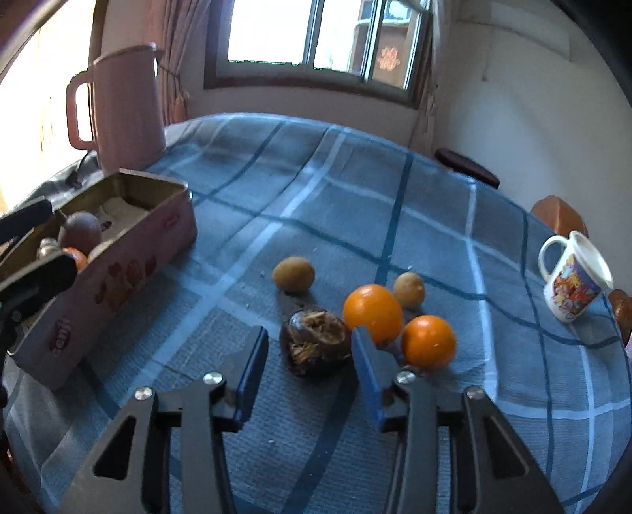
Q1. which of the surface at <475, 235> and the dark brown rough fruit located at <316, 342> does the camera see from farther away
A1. surface at <475, 235>

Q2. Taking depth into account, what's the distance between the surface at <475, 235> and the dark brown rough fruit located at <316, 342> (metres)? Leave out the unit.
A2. 0.270

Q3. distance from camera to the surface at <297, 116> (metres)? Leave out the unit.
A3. 1.193

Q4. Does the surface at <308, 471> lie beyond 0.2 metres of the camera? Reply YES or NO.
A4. NO

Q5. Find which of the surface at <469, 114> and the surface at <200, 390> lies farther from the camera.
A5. surface at <469, 114>

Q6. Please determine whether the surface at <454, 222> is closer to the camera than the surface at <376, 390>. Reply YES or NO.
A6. NO

